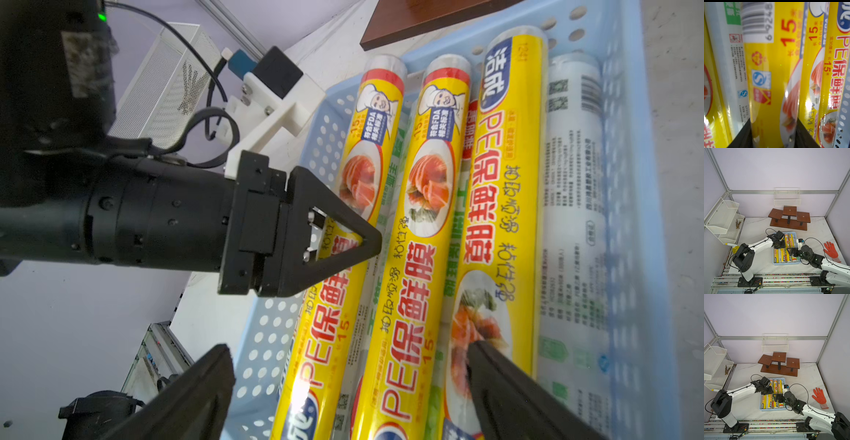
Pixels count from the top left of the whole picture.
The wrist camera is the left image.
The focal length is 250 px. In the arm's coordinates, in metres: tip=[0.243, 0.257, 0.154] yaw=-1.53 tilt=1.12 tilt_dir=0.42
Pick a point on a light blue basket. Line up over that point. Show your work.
Light blue basket: pixel (639, 229)
Going straight down, the gripper lands at: (417, 361)
Gap right in the image: about 0.105 m
Gap up in the image: about 0.043 m
Image right, in the arm's axes = (cos(yaw), sin(yaw)) = (cos(-1.53), sin(-1.53)) = (0.041, -0.999)
Image up, in the arm's axes = (-sin(yaw), cos(yaw)) = (0.999, 0.041)
Move = gap right * image right + gap up * image up = 0.105 * (0.041, -0.999) + 0.043 * (0.999, 0.041) = (0.047, -0.103) m
New position = tip + move = (0.243, 0.257) + (0.047, -0.103) = (0.290, 0.154) m
Length of the move = sqrt(0.047^2 + (-0.103)^2) = 0.113 m
Lined up to begin with (within 0.02 m)? 0.113 >= 0.02, so no
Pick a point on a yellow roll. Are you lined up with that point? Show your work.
Yellow roll: pixel (375, 125)
Going straight down, the gripper lands at: (417, 361)
Gap right in the image: about -0.005 m
Gap up in the image: about 0.160 m
Image right, in the arm's axes = (cos(yaw), sin(yaw)) = (cos(-1.53), sin(-1.53)) = (0.041, -0.999)
Image up, in the arm's axes = (-sin(yaw), cos(yaw)) = (0.999, 0.041)
Move = gap right * image right + gap up * image up = -0.005 * (0.041, -0.999) + 0.160 * (0.999, 0.041) = (0.160, 0.012) m
New position = tip + move = (0.243, 0.257) + (0.160, 0.012) = (0.403, 0.269) m
Length of the move = sqrt(0.160^2 + 0.012^2) = 0.160 m
Lined up (within 0.02 m)? 0.160 >= 0.02, so no
